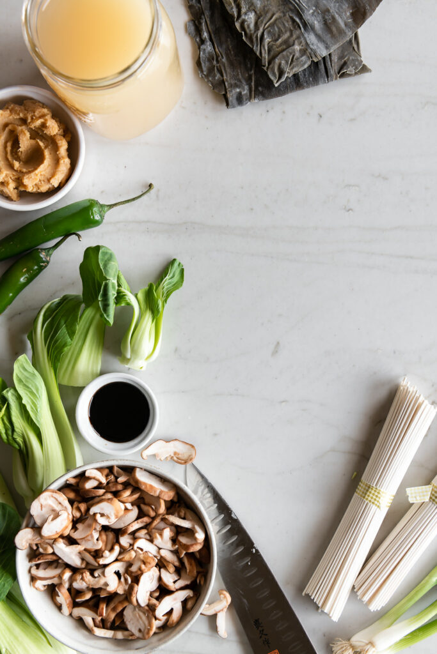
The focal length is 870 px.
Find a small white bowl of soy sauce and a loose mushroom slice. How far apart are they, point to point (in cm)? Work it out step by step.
Small white bowl of soy sauce: at (116, 413), depth: about 68.1 cm
Loose mushroom slice: at (171, 451), depth: about 69.3 cm
Difference across the image: about 5.3 cm
Depth difference = 69.3 - 68.1 = 1.2 cm
Straight-line distance = sqrt(difference across the image^2 + depth difference^2) = sqrt(5.3^2 + 1.2^2) = 5.4 cm
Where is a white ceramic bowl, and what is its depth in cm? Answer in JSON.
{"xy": [93, 433], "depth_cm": 67.5}
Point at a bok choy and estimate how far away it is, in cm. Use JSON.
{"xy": [49, 359], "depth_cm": 68.0}
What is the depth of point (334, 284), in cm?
71.1
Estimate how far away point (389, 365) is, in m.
0.712
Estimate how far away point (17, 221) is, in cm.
70.0
